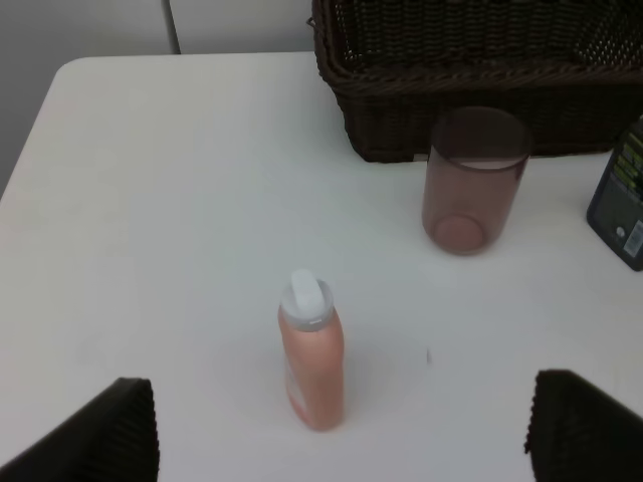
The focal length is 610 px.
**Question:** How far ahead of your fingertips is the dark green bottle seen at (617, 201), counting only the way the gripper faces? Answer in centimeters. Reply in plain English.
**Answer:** 31.5 centimetres more.

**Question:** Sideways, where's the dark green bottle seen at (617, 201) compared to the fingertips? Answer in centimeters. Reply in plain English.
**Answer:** Looks like 20.7 centimetres right.

